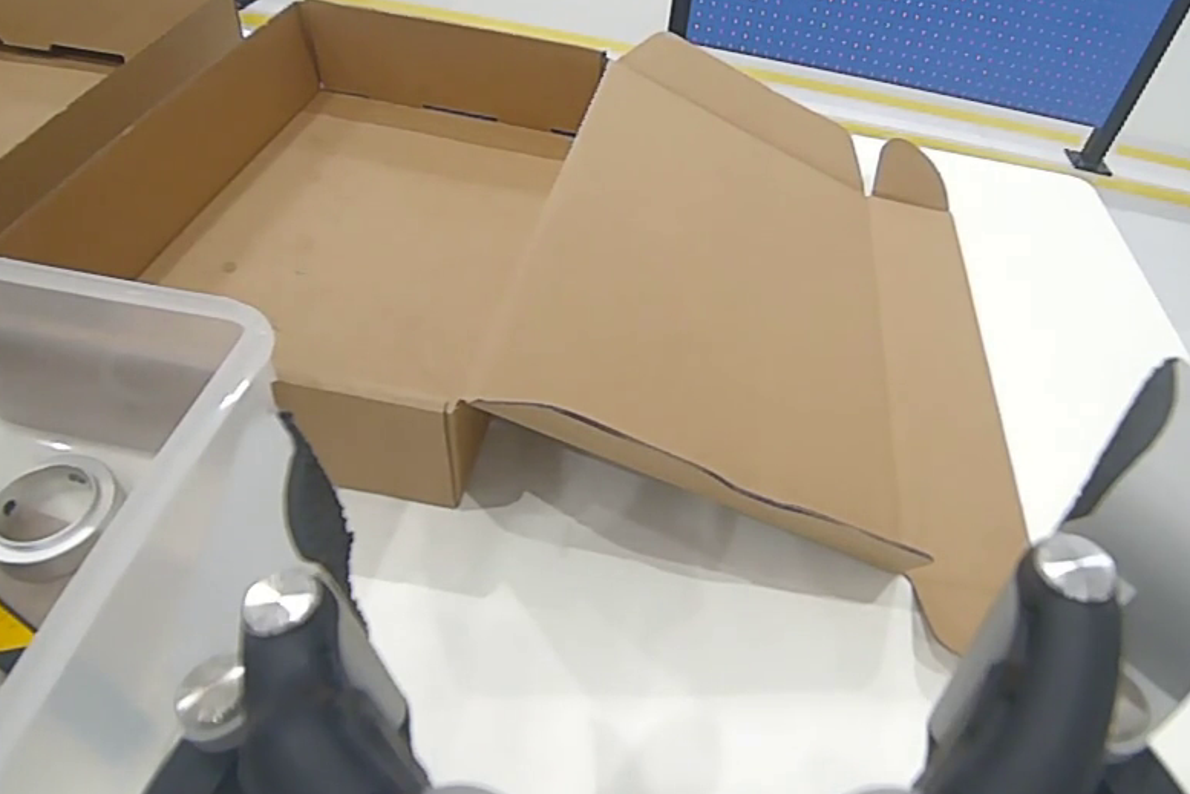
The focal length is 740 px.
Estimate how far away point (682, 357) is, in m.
0.33
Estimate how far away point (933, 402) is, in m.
0.40
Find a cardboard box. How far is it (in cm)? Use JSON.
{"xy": [683, 293], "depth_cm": 36.0}
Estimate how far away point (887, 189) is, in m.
0.53
